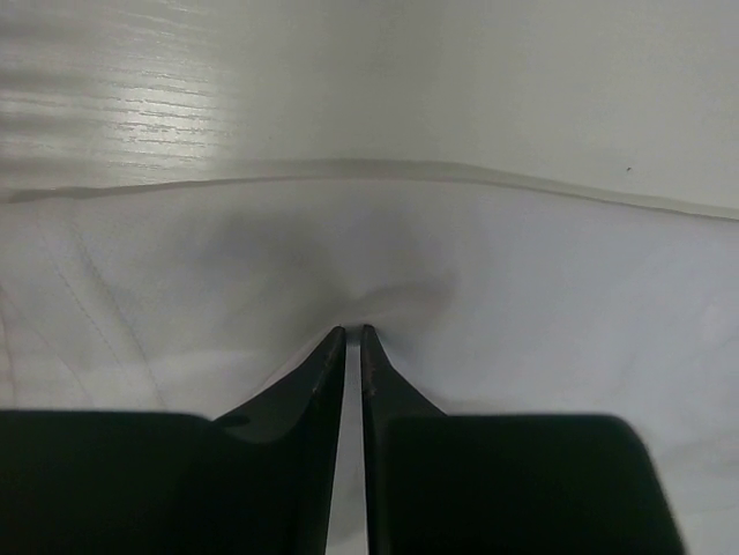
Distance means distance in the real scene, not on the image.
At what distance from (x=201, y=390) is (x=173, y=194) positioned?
0.06 metres

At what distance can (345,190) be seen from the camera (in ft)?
0.44

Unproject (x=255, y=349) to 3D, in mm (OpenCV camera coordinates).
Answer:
(-37, 22, 148)

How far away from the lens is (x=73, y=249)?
125 mm

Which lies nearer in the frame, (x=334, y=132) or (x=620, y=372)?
(x=334, y=132)

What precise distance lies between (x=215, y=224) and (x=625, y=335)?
16.0 cm

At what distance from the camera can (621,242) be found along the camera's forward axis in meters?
0.16

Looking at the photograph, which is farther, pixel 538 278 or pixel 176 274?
pixel 538 278

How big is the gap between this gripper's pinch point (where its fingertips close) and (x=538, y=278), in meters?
0.07

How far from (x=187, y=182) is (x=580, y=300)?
5.52 inches

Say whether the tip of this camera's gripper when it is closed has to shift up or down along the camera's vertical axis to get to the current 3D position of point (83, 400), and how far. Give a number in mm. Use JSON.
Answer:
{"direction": "down", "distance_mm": 21}

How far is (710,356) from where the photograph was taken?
0.643 feet

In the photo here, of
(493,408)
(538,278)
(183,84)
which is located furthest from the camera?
(493,408)

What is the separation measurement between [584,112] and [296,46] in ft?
0.29

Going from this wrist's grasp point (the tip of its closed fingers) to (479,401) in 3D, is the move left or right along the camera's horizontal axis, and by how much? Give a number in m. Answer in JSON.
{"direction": "right", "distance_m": 0.049}

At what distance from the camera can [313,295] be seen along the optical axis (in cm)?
14.5

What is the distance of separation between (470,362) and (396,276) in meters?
0.05

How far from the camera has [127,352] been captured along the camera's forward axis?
14.0cm

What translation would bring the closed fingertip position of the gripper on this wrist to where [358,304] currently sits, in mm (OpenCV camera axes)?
(2, -9, 1)

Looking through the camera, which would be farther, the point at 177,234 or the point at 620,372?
the point at 620,372

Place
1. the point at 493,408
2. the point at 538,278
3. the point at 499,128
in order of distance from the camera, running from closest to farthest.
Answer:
the point at 499,128 < the point at 538,278 < the point at 493,408

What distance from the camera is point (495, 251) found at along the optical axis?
0.501ft

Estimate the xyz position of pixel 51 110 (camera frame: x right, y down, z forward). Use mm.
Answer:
(-79, -42, 111)

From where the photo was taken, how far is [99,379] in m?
0.14

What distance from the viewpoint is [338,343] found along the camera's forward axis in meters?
0.13

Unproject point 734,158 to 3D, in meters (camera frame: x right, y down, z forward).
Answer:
(0.129, -0.043, 0.158)

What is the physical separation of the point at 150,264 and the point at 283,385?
64 millimetres
